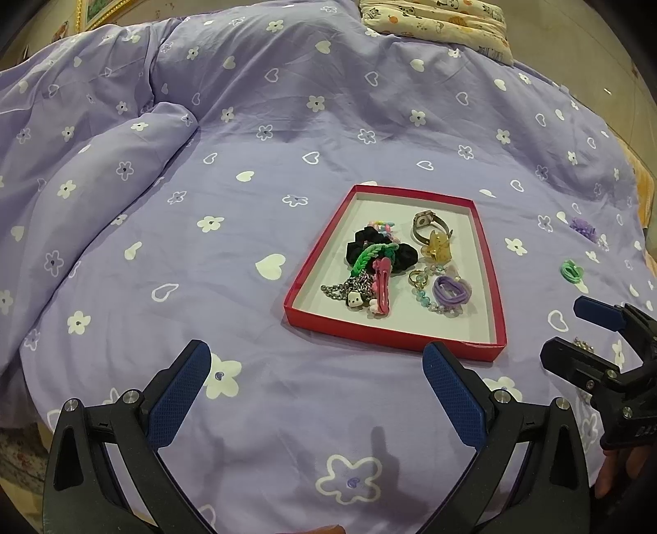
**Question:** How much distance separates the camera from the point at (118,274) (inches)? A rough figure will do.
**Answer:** ~11 in

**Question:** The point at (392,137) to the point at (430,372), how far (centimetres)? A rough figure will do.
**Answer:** ~55 cm

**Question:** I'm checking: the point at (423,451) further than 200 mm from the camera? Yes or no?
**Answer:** no

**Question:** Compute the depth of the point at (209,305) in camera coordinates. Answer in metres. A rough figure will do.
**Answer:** ~0.26 m

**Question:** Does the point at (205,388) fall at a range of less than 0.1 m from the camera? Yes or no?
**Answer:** no

